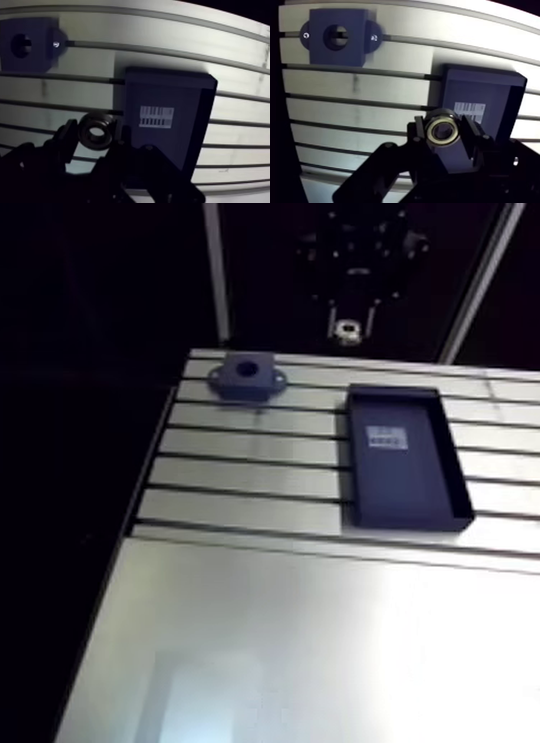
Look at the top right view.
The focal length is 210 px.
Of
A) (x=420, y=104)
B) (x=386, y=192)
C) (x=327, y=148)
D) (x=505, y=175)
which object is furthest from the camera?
(x=327, y=148)

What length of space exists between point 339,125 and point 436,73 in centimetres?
17.9

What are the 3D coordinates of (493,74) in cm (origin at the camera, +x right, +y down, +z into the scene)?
(11.9, -3.6, 25.9)

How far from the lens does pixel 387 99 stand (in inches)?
12.14

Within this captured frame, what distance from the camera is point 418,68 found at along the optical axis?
28.8 centimetres

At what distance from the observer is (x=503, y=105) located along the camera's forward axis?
307 millimetres

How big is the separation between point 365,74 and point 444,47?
0.389 ft

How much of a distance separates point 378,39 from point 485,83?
0.166 meters

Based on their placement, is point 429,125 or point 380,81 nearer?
point 429,125

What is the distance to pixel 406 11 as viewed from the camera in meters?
0.255

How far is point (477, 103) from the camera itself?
1.002ft

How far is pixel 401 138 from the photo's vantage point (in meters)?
0.341

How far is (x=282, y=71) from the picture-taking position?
0.943 ft

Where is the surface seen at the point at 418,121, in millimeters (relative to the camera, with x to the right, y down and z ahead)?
(11, 16, 166)

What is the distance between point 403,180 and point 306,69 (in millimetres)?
269

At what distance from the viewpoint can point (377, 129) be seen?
1.107 ft

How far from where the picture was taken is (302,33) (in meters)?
0.252

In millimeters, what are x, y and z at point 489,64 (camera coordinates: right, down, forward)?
(125, -54, 286)

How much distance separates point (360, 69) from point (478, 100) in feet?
0.599

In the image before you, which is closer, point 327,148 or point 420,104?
point 420,104

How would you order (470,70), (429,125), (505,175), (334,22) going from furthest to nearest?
1. (470,70)
2. (334,22)
3. (429,125)
4. (505,175)

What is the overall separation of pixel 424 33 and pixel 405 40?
2.8 centimetres

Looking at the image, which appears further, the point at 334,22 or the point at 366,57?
the point at 366,57
